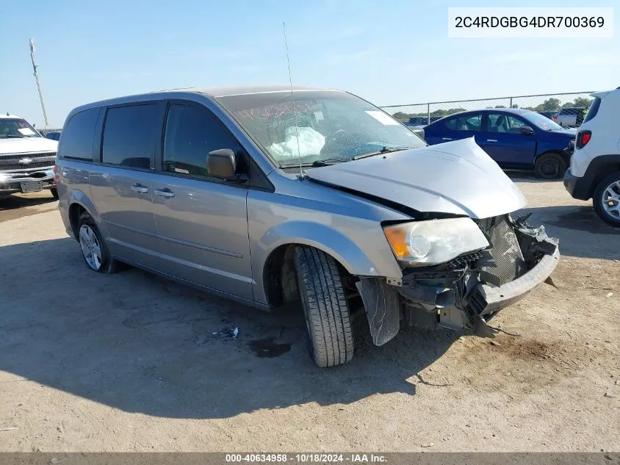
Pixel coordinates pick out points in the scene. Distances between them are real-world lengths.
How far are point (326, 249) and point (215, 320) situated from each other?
1.60 metres

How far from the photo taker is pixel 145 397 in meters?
3.08

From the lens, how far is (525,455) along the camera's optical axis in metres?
2.38

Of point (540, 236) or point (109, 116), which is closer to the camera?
point (540, 236)

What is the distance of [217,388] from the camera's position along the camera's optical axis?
3.14 meters

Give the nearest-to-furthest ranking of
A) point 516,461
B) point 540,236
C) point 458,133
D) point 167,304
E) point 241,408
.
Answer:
1. point 516,461
2. point 241,408
3. point 540,236
4. point 167,304
5. point 458,133

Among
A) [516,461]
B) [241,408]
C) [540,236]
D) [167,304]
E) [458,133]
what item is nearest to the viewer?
[516,461]

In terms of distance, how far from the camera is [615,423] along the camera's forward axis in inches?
100

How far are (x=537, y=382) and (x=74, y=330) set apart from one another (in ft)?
11.6

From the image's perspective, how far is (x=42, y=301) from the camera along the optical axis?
4.83 m

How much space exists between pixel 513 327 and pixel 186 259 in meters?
2.60

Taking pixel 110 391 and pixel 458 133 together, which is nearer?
pixel 110 391

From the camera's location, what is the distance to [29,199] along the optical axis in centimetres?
1196

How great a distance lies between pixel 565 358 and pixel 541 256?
2.21 feet

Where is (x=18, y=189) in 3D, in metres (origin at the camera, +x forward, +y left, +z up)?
(10.28, 6.07, 0.89)

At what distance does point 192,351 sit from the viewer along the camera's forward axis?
11.9ft

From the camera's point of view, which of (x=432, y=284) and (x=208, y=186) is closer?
(x=432, y=284)

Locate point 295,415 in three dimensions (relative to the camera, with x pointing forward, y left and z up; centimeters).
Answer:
(282, 8, -105)

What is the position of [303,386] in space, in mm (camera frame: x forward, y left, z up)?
(3090, 44, -966)

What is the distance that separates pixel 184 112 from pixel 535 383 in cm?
320

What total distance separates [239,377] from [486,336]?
1.58 metres

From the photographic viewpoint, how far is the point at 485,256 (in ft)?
9.54

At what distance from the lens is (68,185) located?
224 inches
